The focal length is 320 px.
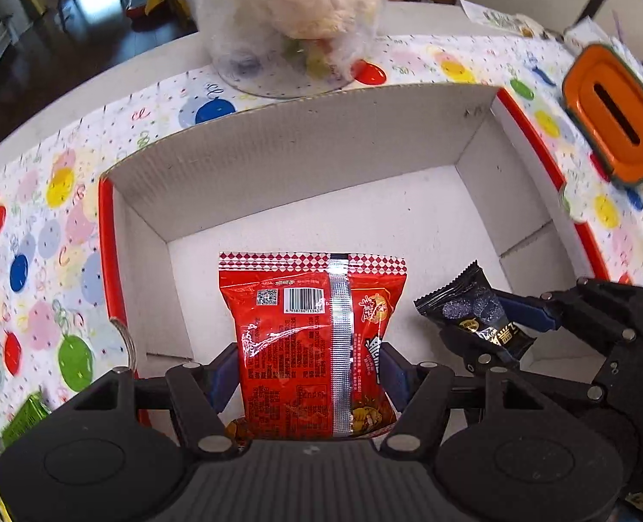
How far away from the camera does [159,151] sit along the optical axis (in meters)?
0.161

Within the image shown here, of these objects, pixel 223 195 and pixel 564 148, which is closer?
pixel 223 195

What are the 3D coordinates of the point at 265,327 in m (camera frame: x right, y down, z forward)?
(-0.025, 0.030, 0.143)

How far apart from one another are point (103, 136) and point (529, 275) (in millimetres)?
452

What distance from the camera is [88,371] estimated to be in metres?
0.211

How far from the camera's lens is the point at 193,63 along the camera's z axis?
12.88 inches

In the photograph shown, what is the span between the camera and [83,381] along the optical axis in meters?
0.208

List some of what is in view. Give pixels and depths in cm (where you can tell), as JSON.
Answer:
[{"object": "balloon-print tablecloth", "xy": [43, 227], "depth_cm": 25.1}, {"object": "orange-lidded container", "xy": [605, 119]}, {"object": "open white cardboard box", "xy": [304, 145], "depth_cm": 20.4}, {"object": "green packet", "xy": [25, 420]}, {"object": "red snack bag", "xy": [313, 330], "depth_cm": 14.4}]

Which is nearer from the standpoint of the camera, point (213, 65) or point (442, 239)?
point (442, 239)

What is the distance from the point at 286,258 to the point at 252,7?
0.219 metres

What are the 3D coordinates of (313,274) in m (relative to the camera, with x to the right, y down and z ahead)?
(-0.004, 0.006, 0.157)

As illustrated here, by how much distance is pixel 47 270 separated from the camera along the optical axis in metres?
0.237

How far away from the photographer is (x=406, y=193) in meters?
0.275

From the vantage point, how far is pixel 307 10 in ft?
0.675

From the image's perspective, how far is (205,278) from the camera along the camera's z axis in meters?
0.243

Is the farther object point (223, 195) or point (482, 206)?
point (482, 206)

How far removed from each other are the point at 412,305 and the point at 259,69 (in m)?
0.274

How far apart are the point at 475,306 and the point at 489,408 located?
122 mm
